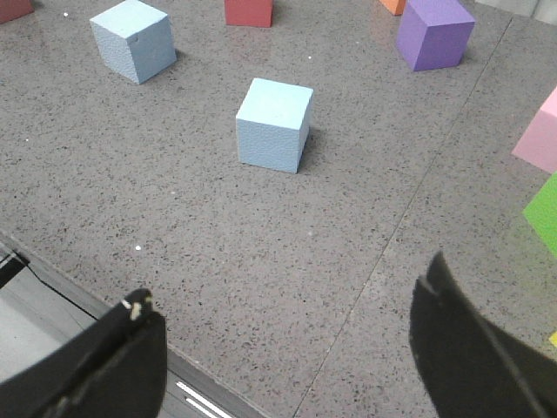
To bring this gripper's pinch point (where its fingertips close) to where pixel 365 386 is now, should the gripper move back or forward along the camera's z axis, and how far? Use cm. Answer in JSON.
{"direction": "forward", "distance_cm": 18.5}

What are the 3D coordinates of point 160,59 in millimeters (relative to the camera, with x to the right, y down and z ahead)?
(-135, -162, 503)

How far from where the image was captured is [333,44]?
0.56 metres

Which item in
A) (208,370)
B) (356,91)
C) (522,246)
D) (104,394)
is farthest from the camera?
(356,91)

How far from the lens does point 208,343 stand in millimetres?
317

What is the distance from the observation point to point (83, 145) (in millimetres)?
434

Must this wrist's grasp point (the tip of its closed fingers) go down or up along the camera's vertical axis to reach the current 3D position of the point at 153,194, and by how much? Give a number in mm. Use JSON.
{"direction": "up", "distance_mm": 36}

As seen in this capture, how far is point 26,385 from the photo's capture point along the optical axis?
7.2 centimetres

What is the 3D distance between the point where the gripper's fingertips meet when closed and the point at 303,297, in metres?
0.23

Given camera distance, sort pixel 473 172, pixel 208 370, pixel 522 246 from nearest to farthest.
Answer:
pixel 208 370 → pixel 522 246 → pixel 473 172

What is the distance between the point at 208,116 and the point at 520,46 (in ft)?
1.38

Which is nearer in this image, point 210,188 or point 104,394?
point 104,394

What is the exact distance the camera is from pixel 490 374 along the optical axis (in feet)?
0.25

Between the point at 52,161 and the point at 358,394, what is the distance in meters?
0.35

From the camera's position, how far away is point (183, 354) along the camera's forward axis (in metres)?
0.31

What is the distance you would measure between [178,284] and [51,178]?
6.76 inches

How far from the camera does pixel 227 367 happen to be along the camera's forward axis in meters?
0.31

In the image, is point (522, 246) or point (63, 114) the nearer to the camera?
point (522, 246)

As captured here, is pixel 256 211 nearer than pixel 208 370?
No

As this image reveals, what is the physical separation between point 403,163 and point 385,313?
16.4 centimetres

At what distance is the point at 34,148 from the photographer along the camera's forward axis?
431mm

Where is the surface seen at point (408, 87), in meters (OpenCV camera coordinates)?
(0.157, -0.131, 0.508)

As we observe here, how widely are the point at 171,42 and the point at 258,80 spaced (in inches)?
6.14

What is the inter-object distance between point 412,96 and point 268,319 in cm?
31.6

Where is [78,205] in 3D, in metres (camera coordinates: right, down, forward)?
(-0.178, 0.006, 0.389)

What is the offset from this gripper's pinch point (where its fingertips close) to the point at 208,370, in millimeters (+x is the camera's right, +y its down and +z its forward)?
(-51, 90, 189)

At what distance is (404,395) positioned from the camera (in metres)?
0.30
